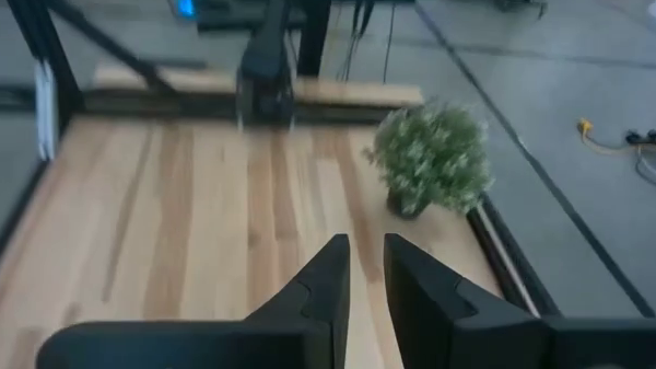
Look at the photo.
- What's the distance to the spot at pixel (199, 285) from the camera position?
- Roughly 49.7 cm from the viewpoint.
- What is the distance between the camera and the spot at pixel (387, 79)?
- 263.5 cm from the camera.
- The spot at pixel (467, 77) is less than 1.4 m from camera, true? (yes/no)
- no
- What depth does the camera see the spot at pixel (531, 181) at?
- I'd estimate 215.0 cm.
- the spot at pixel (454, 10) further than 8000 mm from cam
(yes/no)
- no
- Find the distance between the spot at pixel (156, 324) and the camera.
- About 3.6 cm from the camera.
